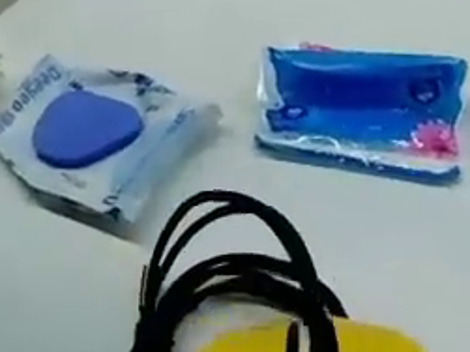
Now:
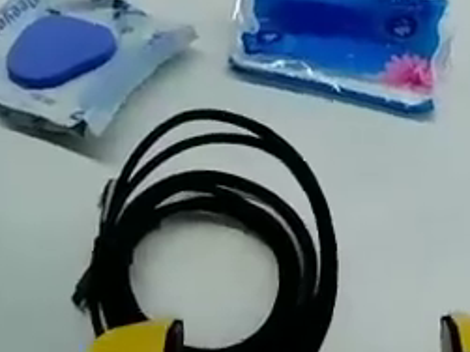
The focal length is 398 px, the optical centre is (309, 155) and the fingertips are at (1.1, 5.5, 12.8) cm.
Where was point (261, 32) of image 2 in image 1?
[285, 108]
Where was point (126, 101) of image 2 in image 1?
[157, 184]
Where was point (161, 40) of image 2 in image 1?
[188, 119]
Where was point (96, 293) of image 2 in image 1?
out of view
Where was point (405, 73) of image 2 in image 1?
[431, 141]
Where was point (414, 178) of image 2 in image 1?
[446, 250]
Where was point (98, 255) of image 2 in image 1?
[140, 339]
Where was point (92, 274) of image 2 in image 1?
out of view
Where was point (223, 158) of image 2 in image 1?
[256, 240]
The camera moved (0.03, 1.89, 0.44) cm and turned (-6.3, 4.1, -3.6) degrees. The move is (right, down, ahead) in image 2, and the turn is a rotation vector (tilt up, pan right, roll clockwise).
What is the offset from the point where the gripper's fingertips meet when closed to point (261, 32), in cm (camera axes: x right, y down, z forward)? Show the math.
Match in image 1: (285, 108)
Lens distortion: too large to triangulate
Estimated depth ≈ 25.1 cm
Right of the camera ≈ -3.2 cm
Down from the camera ≈ -8.1 cm
Offset = (right, down, depth) - fingertips = (-3.2, -8.1, 25.1) - (1.1, 5.5, 12.8) = (-4.3, -13.6, 12.3) cm
If I closed now, would that point be between the fingertips? no
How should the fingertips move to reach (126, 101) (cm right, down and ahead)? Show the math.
Match in image 1: (157, 184)
Lens distortion: too large to triangulate
Estimated depth ≈ 22.8 cm
Right of the camera ≈ -11.5 cm
Down from the camera ≈ -3.4 cm
Offset = (right, down, depth) - fingertips = (-11.5, -3.4, 22.8) - (1.1, 5.5, 12.8) = (-12.6, -8.9, 10.0) cm
If I closed now, would that point be between the fingertips? no
